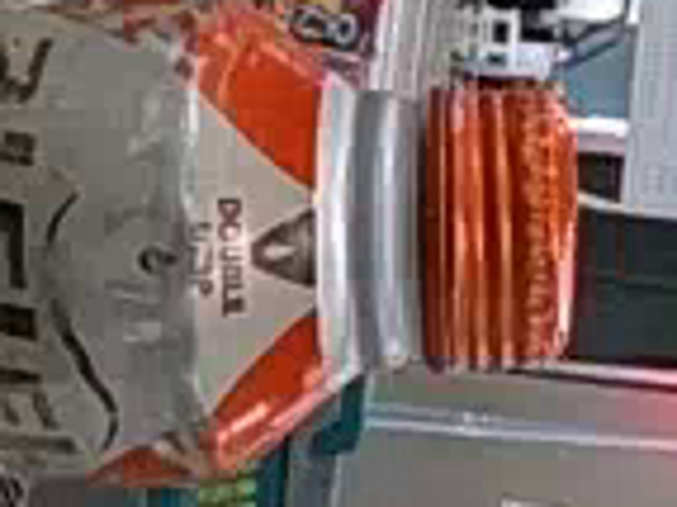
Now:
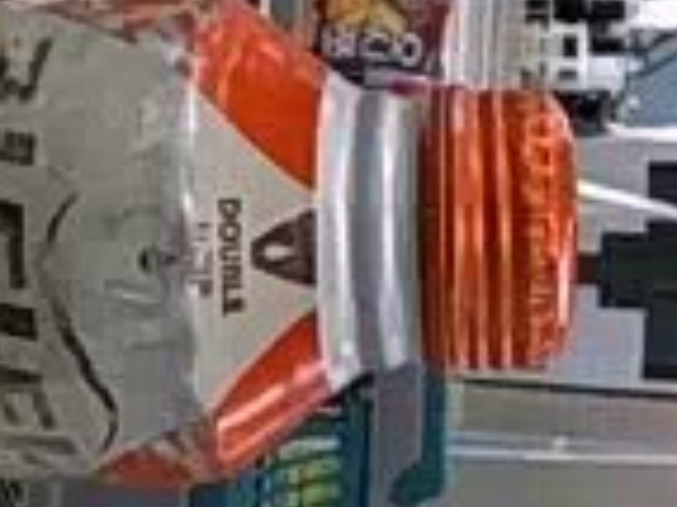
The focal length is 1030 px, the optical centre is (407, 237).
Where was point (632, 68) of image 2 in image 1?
[559, 57]
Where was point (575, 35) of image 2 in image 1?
[506, 21]
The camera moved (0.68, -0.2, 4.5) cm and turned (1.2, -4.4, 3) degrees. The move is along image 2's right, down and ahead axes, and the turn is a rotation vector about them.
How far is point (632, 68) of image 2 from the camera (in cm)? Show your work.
In image 1: (559, 57)
Lens distortion: small
With the camera's turn undone = (559, 57) rotated by (-1.2, 4.4, -3) degrees = (631, 67)
Parallax in x = 631 - 632 = -1 px, too small to triangulate
Depth ≈ 796.0 cm
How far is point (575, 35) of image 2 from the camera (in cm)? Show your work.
In image 1: (506, 21)
Lens distortion: small
With the camera's turn undone = (506, 21) rotated by (-1.2, 4.4, -3) degrees = (575, 34)
Parallax in y = 34 - 35 = -1 px, too small to triangulate
Depth ≈ 812.1 cm
